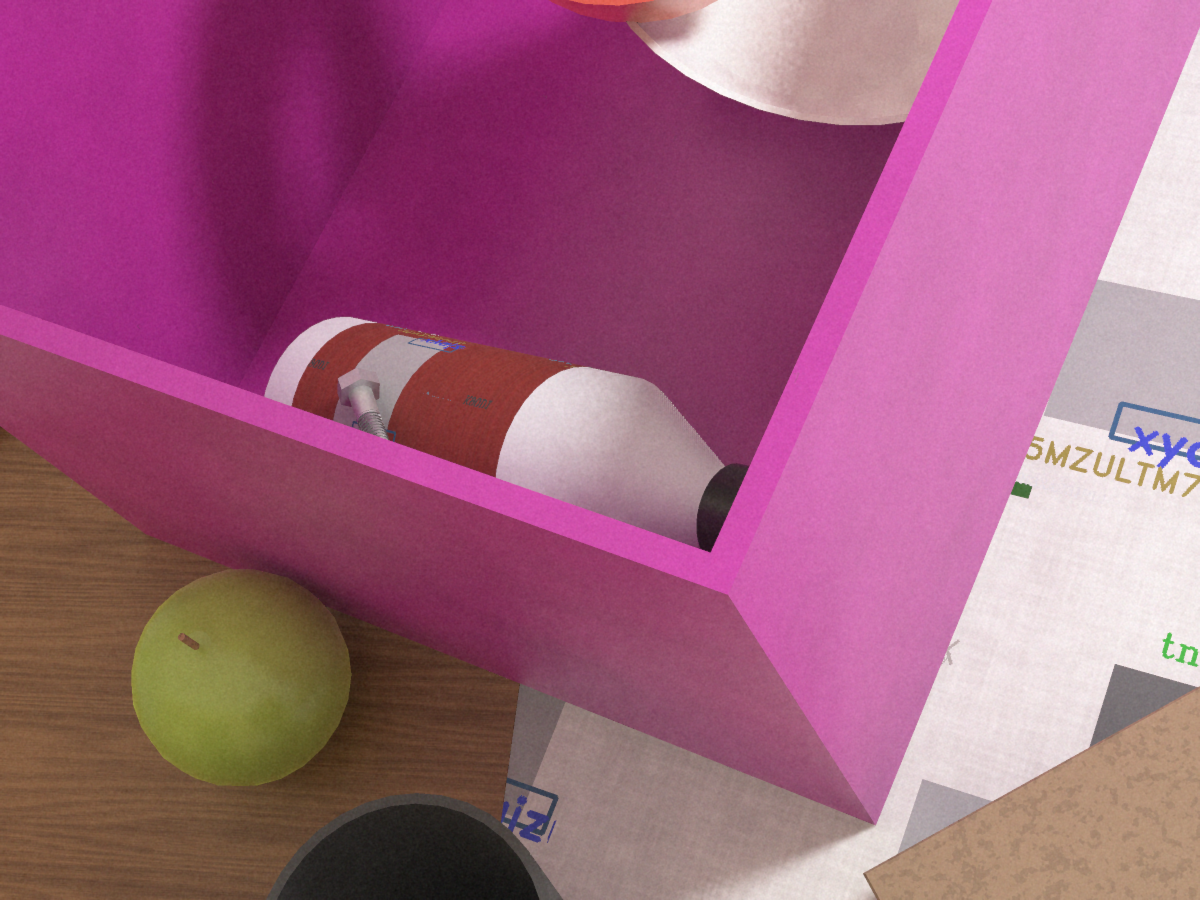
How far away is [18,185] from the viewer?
0.591 metres

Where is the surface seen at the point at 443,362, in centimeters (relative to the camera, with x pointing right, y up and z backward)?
(-5.0, 2.8, -60.1)

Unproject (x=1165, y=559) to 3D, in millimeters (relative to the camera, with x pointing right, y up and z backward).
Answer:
(182, -35, -603)

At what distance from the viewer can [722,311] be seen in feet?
2.232

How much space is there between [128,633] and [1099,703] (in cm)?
35.0

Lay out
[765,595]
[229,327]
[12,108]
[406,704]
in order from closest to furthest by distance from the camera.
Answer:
[765,595] → [12,108] → [406,704] → [229,327]

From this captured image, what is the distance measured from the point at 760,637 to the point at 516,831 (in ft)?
0.732

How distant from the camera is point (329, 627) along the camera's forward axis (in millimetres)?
630

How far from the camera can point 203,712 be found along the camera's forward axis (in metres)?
0.604

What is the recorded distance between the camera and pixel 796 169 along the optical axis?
0.696 m

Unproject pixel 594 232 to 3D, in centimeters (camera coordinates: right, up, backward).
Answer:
(-0.2, 8.2, -71.0)

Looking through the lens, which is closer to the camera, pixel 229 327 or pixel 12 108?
pixel 12 108

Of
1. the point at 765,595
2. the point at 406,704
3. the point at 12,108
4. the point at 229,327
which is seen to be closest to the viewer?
the point at 765,595

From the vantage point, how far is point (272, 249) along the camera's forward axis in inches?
28.32

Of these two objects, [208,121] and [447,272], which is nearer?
[208,121]

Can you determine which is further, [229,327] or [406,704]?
[229,327]

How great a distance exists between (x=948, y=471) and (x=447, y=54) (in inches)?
12.73

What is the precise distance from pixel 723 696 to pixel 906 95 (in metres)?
0.204

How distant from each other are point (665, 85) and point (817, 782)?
11.56 inches

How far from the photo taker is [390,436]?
0.596 m

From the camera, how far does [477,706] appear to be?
2.124ft

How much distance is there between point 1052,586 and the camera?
1.999 feet

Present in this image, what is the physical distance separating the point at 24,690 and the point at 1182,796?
416mm
